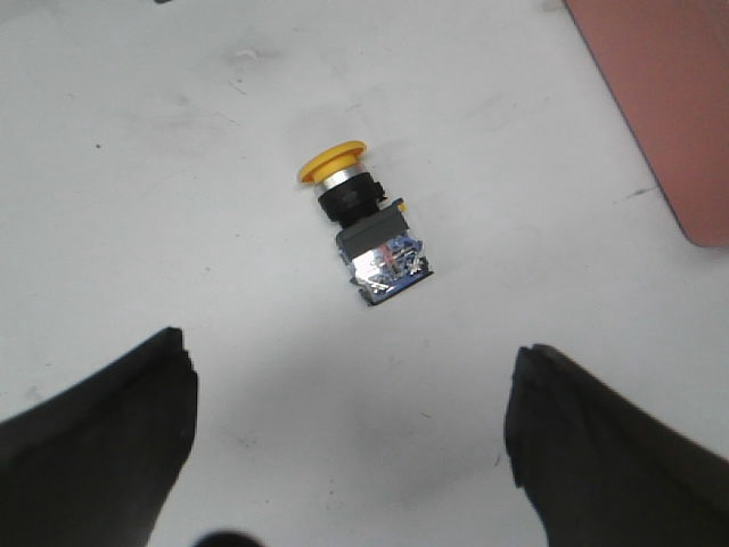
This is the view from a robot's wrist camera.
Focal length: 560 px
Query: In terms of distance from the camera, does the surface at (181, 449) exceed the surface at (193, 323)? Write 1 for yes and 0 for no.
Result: 0
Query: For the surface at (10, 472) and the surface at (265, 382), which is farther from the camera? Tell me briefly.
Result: My answer is the surface at (265, 382).
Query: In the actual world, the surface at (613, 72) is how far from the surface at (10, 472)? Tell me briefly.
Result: Estimated: 32.6 cm.
